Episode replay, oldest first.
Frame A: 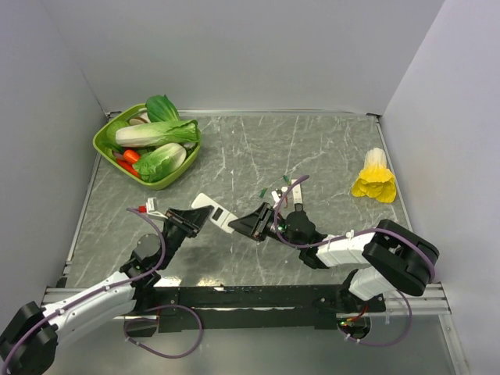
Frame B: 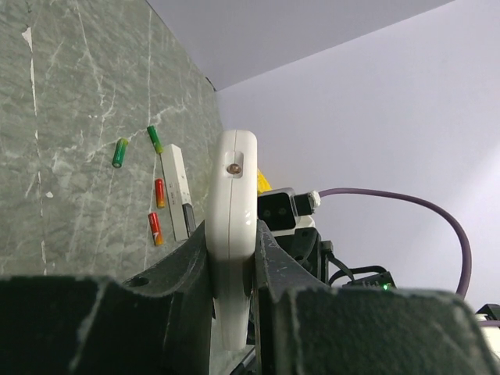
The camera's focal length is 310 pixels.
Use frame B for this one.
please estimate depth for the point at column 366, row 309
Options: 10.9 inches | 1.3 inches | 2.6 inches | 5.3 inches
1.3 inches
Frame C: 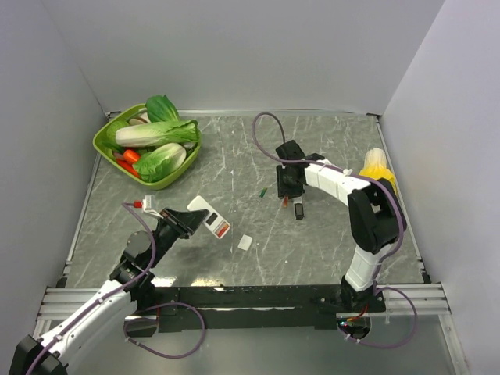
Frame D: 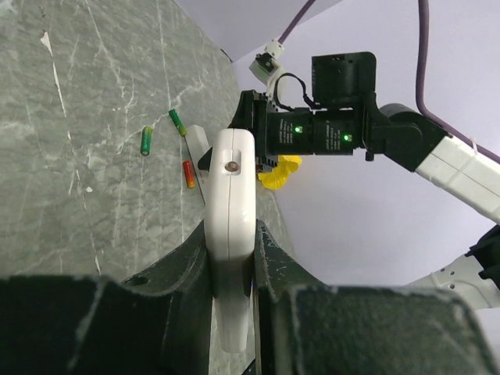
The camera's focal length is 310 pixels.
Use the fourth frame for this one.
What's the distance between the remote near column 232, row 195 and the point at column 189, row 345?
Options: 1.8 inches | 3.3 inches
1.8 inches
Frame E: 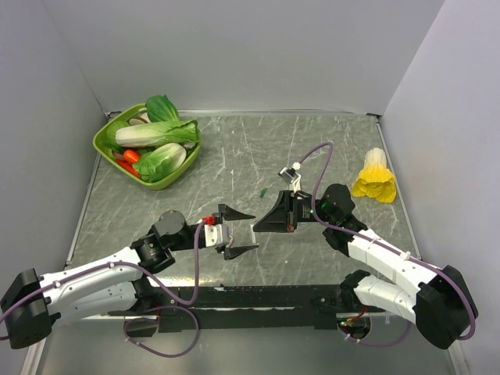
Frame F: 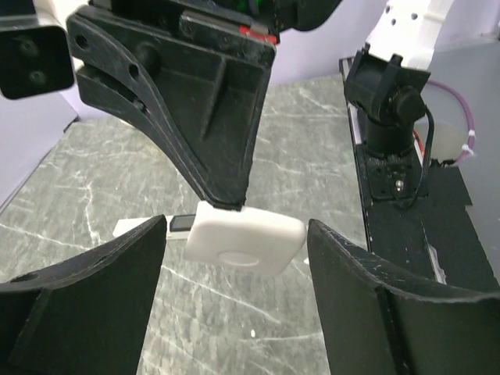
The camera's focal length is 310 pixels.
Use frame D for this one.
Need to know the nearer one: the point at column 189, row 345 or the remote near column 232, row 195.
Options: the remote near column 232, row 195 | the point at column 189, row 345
the point at column 189, row 345
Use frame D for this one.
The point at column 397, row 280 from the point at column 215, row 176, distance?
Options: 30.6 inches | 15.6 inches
30.6 inches
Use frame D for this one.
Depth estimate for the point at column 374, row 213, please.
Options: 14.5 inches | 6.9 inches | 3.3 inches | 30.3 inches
30.3 inches
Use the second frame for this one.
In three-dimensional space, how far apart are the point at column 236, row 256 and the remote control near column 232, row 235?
0.3 inches
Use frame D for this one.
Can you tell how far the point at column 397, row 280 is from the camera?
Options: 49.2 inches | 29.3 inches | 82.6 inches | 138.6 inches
29.3 inches
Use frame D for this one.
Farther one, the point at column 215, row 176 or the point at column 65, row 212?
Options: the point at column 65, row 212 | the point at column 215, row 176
the point at column 65, row 212
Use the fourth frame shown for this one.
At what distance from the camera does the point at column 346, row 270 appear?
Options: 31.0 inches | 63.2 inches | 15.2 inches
31.0 inches
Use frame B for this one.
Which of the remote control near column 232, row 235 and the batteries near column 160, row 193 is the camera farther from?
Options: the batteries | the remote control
the batteries
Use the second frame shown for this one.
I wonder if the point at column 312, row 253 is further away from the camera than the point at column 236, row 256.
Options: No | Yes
Yes
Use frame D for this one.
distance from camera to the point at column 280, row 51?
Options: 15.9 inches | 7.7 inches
15.9 inches
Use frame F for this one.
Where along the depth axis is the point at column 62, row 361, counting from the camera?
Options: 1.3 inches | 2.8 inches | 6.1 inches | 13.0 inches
2.8 inches
